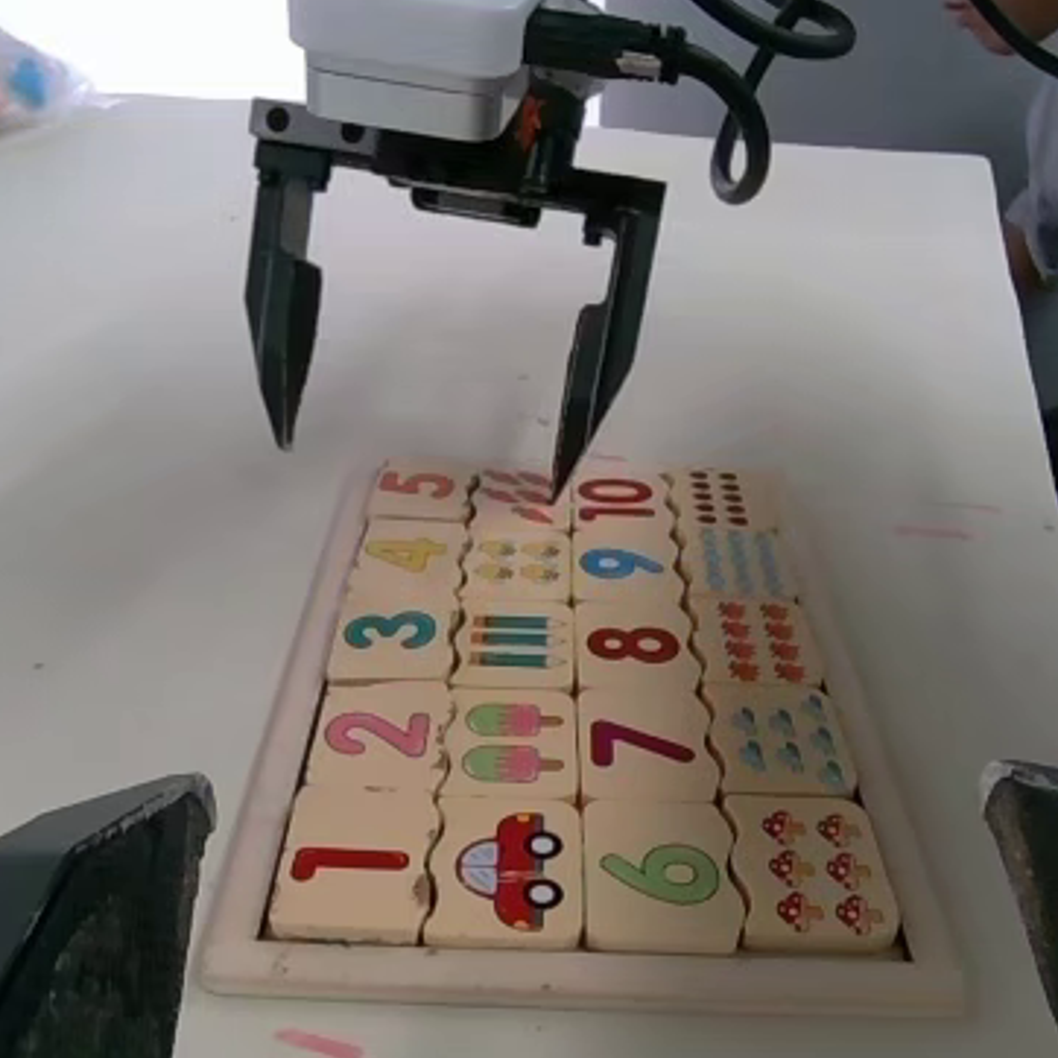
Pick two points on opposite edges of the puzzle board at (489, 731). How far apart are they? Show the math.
True size: about 13.2 cm
Opposite edges: (269, 724), (882, 744)
Size in the image = sqrt((882 - 269)^2 + (744 - 724)^2) = 613 px
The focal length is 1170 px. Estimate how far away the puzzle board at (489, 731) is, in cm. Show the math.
Depth = focal length * true size / size in the image = 1170 * 13.2 / 613 = 25.2 cm
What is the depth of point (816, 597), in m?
0.298
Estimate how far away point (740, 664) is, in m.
0.268
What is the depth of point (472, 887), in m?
0.212
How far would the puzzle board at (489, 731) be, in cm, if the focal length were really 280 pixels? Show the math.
Depth = focal length * true size / size in the image = 280 * 13.2 / 613 = 6.0 cm
